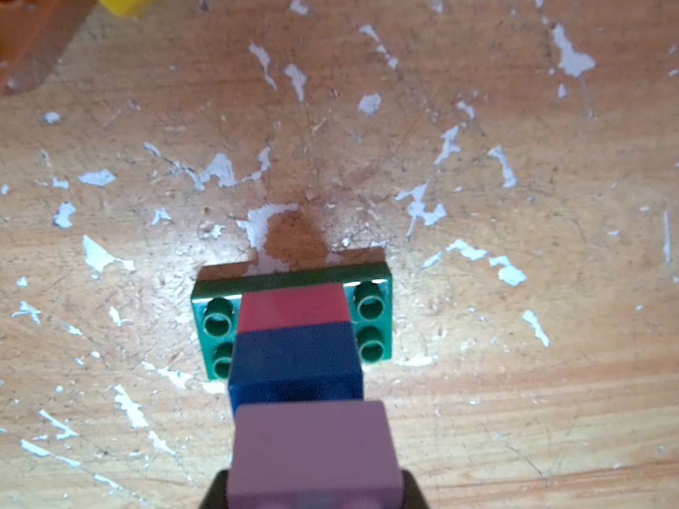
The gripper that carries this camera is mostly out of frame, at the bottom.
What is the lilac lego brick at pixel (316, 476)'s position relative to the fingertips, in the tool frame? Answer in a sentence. Head 0.1 cm to the right, 2.1 cm up and 1.3 cm back.
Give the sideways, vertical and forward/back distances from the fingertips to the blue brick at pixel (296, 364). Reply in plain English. Should be 0.3 cm to the left, 2.0 cm up and 1.6 cm forward.
